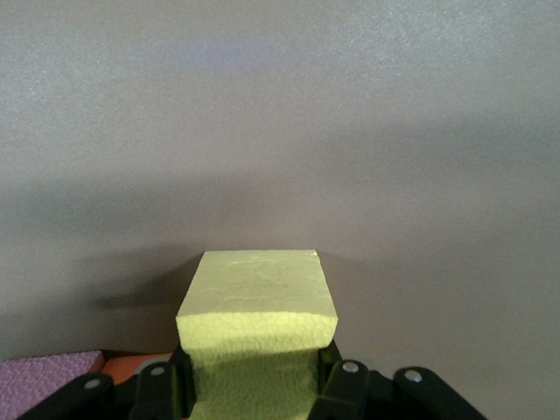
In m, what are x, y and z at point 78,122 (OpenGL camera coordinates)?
(-0.096, 0.042, -0.158)

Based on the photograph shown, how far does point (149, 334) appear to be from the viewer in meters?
0.190

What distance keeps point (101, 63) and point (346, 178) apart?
126mm

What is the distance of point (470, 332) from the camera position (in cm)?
19.9

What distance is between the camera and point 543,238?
0.605 feet

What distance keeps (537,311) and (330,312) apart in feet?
0.506

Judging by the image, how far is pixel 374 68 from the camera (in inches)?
6.18

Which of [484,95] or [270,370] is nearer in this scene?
[270,370]

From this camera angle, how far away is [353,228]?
0.583ft

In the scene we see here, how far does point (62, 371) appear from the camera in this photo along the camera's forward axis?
7.26 inches

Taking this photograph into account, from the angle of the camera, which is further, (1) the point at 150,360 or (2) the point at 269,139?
(1) the point at 150,360

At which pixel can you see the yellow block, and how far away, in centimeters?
(256, 325), 11.9 centimeters

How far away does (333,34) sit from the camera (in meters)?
0.152

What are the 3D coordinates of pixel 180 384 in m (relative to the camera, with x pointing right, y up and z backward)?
(-0.036, -0.061, -0.119)

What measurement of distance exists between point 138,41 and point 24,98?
0.198 ft

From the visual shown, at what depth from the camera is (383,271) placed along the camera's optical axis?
0.609 ft

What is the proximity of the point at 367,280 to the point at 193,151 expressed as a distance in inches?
4.49

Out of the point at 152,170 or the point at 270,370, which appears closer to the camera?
the point at 270,370
